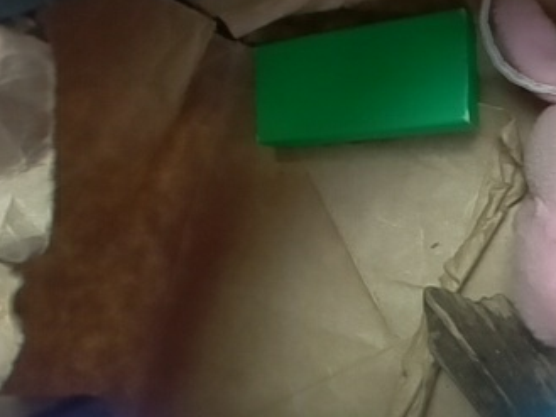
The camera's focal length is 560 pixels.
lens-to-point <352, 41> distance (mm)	147
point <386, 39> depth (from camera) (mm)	143
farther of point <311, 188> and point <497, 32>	point <311, 188>
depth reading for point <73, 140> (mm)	134
